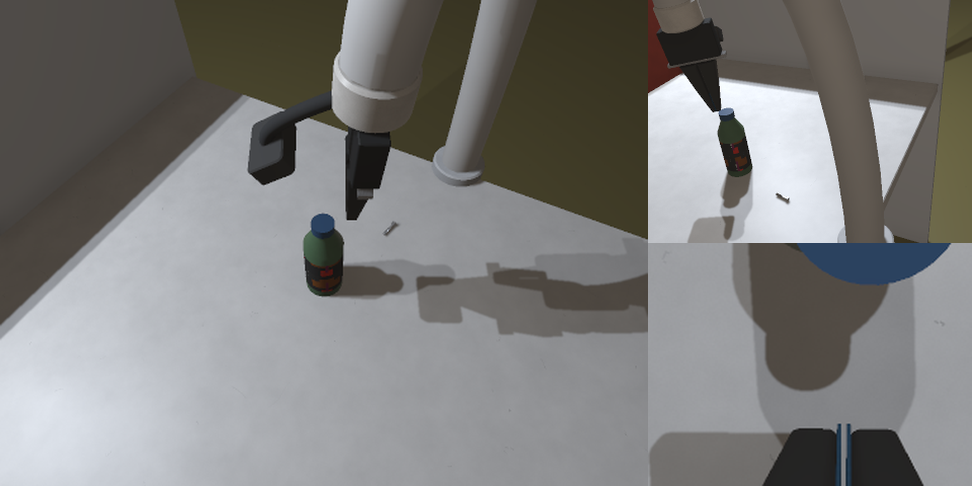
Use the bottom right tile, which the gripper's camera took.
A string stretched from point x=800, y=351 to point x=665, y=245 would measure 6.4 cm.
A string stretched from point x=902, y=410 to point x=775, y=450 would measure 5.4 cm.
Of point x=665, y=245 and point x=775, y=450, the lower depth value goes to point x=665, y=245.
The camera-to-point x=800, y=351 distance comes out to 30.5 cm.
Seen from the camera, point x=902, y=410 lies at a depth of 31.9 cm.
